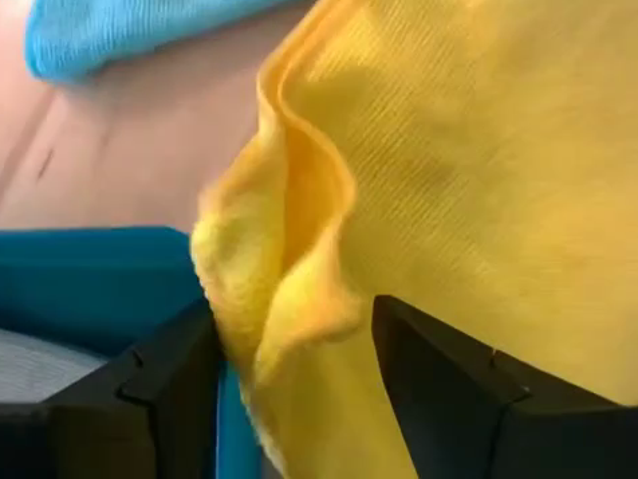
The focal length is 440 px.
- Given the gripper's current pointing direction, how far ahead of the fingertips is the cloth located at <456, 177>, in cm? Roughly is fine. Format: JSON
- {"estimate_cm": 5}
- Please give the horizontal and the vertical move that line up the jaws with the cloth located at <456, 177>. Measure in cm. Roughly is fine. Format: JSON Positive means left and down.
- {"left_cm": -5, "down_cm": -3}
